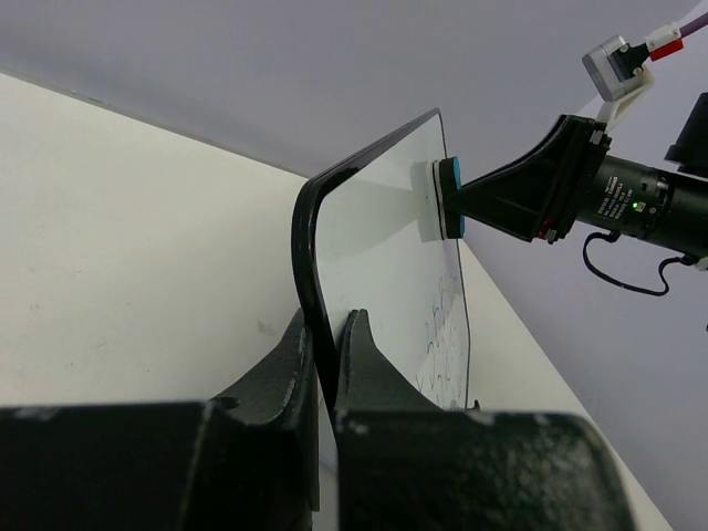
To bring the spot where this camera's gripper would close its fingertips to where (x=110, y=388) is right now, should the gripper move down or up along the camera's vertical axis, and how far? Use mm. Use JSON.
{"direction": "down", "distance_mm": 53}

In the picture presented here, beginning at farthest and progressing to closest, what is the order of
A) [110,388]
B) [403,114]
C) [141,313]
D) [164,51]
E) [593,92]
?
[593,92] → [403,114] → [164,51] → [141,313] → [110,388]

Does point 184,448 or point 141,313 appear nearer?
point 184,448

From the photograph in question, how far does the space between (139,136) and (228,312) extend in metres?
0.22

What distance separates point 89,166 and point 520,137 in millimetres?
753

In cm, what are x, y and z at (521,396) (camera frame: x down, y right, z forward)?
(18.0, 24.2, 61.8)

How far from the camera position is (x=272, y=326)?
38.2 cm

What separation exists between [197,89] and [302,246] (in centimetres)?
47.2

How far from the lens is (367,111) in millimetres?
640

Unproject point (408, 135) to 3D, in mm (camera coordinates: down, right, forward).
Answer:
(-85, 36, 272)

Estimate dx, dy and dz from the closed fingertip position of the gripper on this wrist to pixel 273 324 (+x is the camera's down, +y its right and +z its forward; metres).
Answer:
(0.031, -0.064, 0.234)

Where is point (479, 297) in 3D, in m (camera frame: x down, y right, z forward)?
(0.047, 0.228, 0.776)

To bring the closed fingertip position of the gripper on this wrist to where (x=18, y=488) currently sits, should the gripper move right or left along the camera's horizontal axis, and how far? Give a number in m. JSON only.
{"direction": "left", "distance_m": 0.019}

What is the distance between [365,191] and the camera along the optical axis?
0.17m

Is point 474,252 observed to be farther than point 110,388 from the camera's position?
Yes

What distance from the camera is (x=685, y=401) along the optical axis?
2.289 feet

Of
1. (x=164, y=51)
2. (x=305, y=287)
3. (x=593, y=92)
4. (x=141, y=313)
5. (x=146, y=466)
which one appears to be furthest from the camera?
(x=593, y=92)

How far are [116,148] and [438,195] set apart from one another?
301 mm

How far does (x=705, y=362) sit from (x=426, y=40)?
0.66 meters

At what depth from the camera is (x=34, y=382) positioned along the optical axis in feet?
0.76

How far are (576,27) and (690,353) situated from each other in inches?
21.87

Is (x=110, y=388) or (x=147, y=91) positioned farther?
(x=147, y=91)

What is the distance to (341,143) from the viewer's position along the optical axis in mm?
670

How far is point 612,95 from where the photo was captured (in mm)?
321

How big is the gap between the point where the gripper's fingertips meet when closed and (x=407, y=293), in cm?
8.6

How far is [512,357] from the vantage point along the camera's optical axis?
0.69m

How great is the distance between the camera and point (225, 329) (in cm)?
34.5
